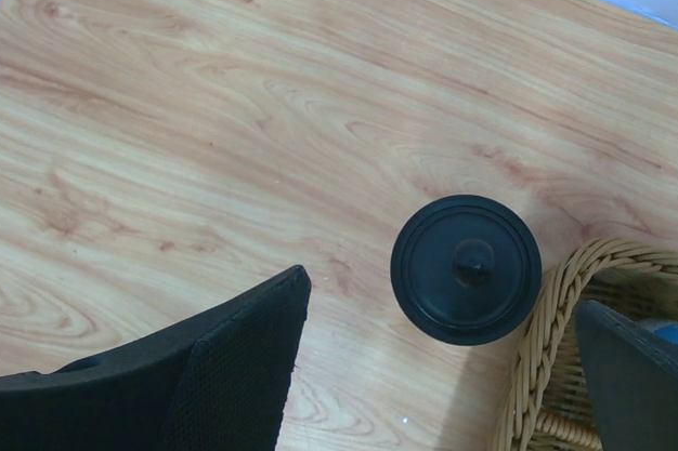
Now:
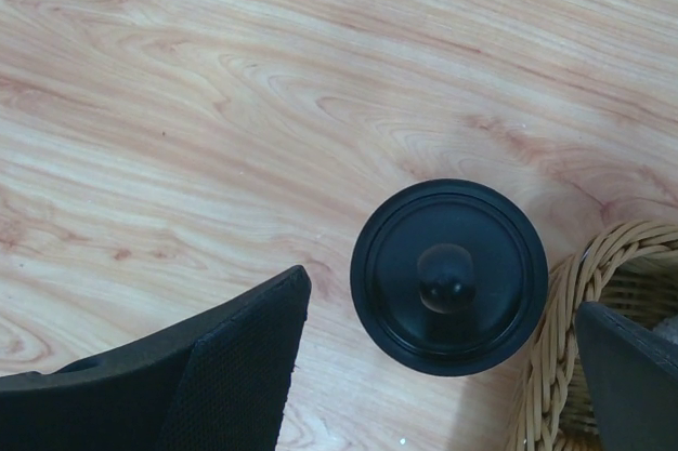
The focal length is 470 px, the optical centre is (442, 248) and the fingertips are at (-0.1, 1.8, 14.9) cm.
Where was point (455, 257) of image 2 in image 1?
[481, 249]
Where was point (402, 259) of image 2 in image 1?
[432, 253]
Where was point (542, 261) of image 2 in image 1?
[537, 261]
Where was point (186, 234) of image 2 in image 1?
[225, 231]
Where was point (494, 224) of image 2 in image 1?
[502, 231]
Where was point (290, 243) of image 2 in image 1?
[317, 245]
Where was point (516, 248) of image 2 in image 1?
[518, 250]
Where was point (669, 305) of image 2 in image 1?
[635, 312]
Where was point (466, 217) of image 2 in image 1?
[482, 224]
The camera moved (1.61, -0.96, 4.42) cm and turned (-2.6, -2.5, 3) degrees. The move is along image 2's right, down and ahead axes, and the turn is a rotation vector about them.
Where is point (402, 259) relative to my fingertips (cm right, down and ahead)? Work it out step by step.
Same point in image 1: (432, 253)
Lens distortion: small
With the camera's turn undone = (432, 253) rotated by (2.6, 2.5, -3) degrees = (452, 232)
Parallax in x = 452 − 402 = 50 px
Pixels from centre = 452 − 442 = 10 px
Depth = (focal length × move right − pixels from centre × move ahead) ÷ parallax = (470 × 1.61 − 10 × 4.42) ÷ 50 = (756.7 − 44.2) ÷ 50 = 712.5 ÷ 50 = 14.2 cm
Right of the camera = (x − centre x) × depth ÷ focal length = (402 − 442) × 14.2 ÷ 470 = -1.2 cm
Down from the camera = (y − centre y) × depth ÷ focal length = (259 − 248) × 14.2 ÷ 470 = 0.3 cm
From the fingertips = (right, down, depth) − fingertips = (-1.2, 0.3, 14.2) − (-0.1, 1.8, 14.9) = (-1.1, -1.5, -0.7) cm
Between the fingers? maybe
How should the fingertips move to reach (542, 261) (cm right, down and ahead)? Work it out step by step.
Same point in image 1: (537, 261)
Lens distortion: small
With the camera's turn undone = (537, 261) rotated by (2.6, 2.5, -3) degrees = (559, 234)
Parallax in y = 234 − 261 = -27 px
Pixels from centre = 234 − 248 = -14 px
Depth = (focal length × move down − pixels from centre × move ahead) ÷ parallax = (470 × (-0.96) − (-14) × 4.42) ÷ (-27) = (-451.2 − (-61.88)) ÷ (-27) = -389.32 ÷ (-27) = 14.4 cm
Right of the camera = (x − centre x) × depth ÷ focal length = (542 − 442) × 14.4 ÷ 470 = 3.1 cm
Down from the camera = (y − centre y) × depth ÷ focal length = (261 − 248) × 14.4 ÷ 470 = 0.4 cm
From the fingertips = (right, down, depth) − fingertips = (3.1, 0.4, 14.4) − (-0.1, 1.8, 14.9) = (3.2, -1.4, -0.5) cm
Between the fingers? maybe
